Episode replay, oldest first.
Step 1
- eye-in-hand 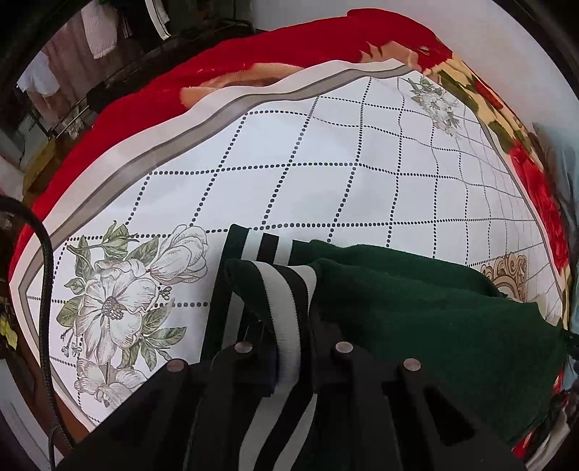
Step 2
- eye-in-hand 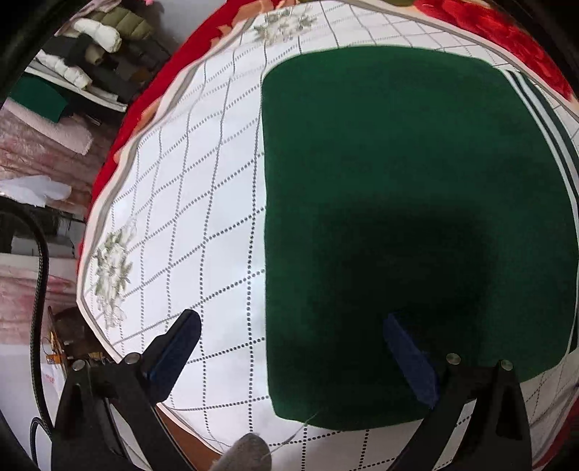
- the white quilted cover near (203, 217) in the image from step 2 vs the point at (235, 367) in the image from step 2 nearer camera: point at (235, 367) in the image from step 2
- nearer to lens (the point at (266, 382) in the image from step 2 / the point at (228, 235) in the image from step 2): point at (266, 382) in the image from step 2
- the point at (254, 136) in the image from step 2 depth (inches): 9
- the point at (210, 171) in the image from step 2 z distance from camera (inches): 10
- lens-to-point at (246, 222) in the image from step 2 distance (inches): 9
